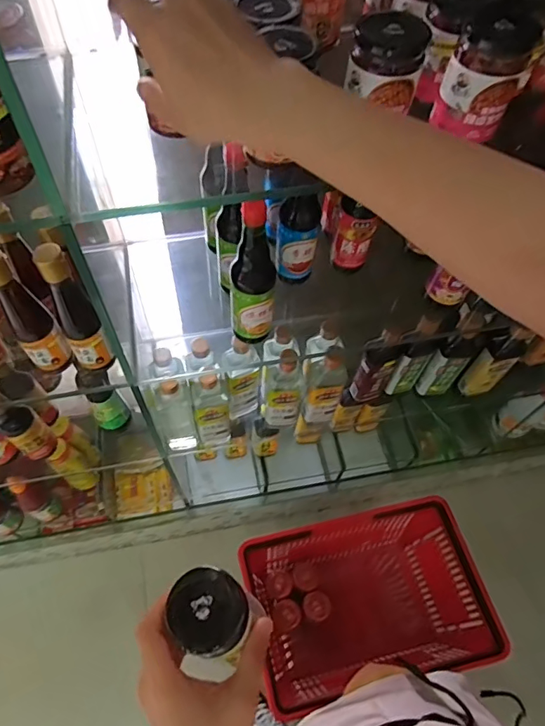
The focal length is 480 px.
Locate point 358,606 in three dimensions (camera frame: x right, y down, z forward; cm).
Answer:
(21.0, 60.6, 119.6)

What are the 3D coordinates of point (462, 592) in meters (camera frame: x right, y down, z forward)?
(0.414, 0.506, 1.072)

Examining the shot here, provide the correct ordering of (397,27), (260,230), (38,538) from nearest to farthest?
(397,27) → (260,230) → (38,538)

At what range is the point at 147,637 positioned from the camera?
375 mm

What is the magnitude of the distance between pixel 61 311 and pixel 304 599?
0.909m

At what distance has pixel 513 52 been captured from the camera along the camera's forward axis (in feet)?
1.427

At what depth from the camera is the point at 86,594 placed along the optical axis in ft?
5.114

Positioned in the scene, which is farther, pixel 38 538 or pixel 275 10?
pixel 38 538

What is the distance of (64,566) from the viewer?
1579mm

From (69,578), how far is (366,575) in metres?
1.011

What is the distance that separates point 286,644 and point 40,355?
947 mm

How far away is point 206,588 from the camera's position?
39.0 cm

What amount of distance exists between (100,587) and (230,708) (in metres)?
1.422

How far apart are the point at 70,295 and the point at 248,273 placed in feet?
0.736

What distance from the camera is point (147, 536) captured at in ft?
5.285

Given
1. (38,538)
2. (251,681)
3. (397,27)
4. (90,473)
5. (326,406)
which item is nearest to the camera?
(251,681)

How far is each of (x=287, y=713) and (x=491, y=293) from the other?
0.921 metres

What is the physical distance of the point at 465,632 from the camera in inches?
44.08

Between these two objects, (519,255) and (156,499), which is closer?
(519,255)

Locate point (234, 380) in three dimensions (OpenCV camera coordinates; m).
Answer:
(-0.073, 0.035, 0.901)

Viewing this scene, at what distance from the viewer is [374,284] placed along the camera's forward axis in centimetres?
92.7

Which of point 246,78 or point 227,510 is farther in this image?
point 227,510

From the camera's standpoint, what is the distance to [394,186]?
29.9 cm
